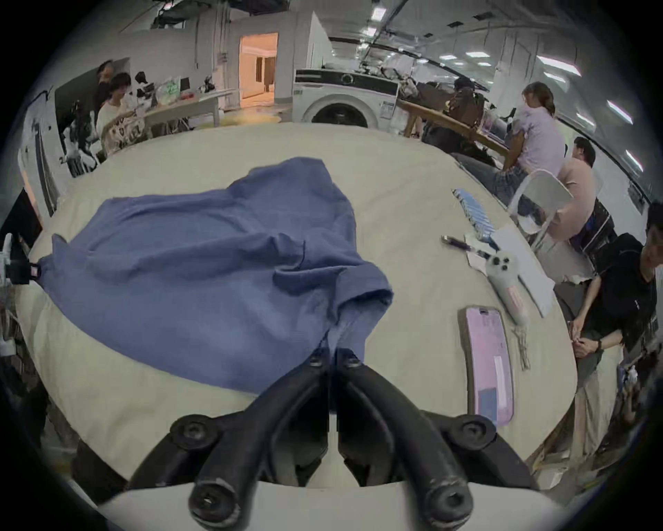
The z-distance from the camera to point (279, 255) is 21.0 centimeters.
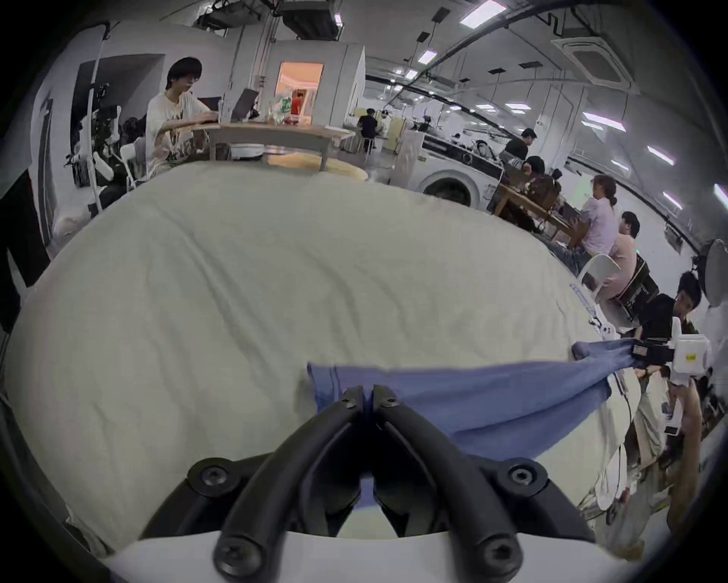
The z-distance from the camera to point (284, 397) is 18.0 centimeters.
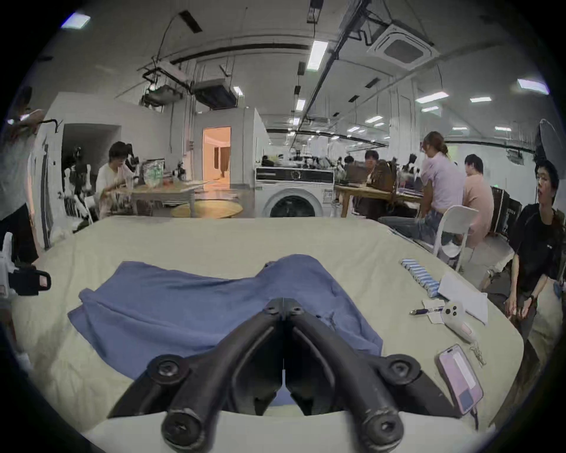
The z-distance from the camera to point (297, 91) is 520.8 centimeters.
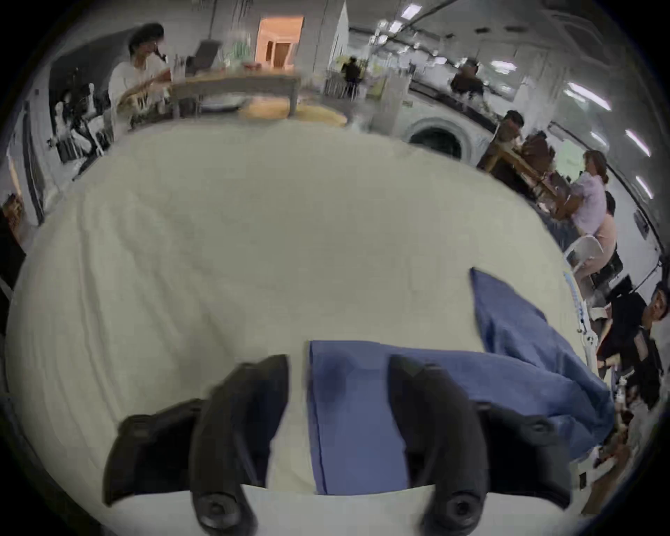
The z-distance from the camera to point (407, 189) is 36.2 centimeters.
